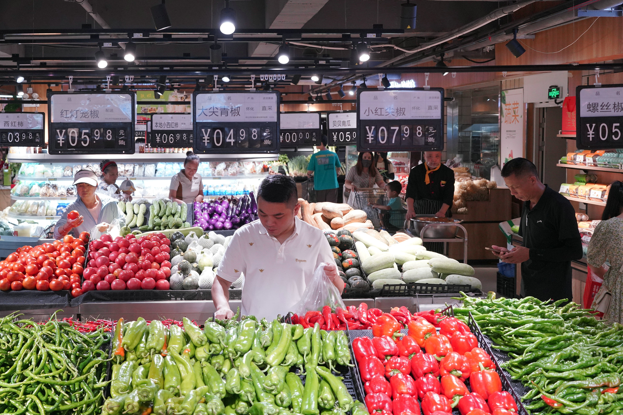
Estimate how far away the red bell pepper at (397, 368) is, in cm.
261.5
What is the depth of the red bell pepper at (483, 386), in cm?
252.0
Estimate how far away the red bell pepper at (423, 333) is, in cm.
283.2
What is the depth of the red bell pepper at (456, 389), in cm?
246.9
